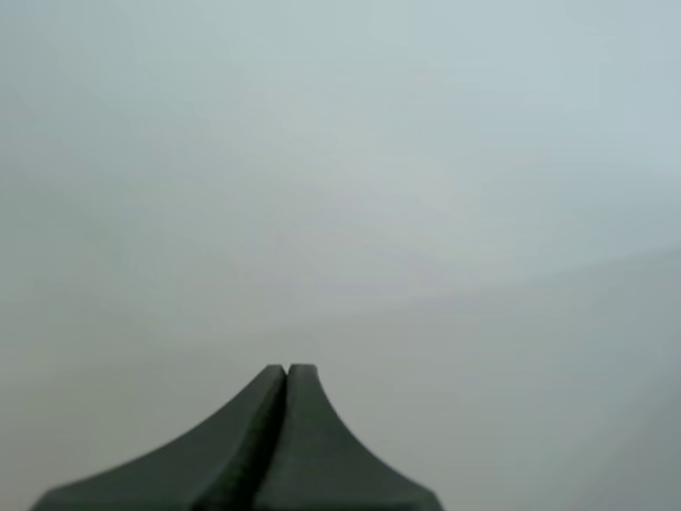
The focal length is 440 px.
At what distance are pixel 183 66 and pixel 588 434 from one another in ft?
1.777

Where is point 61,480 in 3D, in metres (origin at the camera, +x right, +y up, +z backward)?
(-0.255, -0.205, -0.389)

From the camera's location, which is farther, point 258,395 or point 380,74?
point 380,74

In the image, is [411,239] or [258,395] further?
[411,239]

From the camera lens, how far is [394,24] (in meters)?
0.434

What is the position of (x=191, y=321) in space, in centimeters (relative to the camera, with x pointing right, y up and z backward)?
(-14.0, -6.2, -40.5)

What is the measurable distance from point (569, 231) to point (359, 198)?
0.217 meters

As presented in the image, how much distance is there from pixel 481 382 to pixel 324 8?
0.400 m

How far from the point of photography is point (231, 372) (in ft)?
1.333

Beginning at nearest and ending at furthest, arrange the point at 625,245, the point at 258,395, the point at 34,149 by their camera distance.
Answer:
the point at 258,395
the point at 34,149
the point at 625,245

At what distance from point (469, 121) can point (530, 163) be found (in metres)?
0.075

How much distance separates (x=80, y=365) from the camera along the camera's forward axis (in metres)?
0.395

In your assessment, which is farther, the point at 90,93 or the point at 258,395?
the point at 90,93

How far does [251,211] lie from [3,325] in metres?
0.247

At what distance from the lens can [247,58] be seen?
1.386ft

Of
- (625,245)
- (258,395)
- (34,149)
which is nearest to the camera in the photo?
(258,395)

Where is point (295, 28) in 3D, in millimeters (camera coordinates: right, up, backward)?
(-44, 222, -427)

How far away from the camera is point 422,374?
422 millimetres

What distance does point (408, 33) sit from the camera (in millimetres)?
435

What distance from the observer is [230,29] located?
423mm

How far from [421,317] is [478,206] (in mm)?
124

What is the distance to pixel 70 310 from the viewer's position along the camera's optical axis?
39.6 cm

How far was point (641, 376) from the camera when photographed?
1.449ft
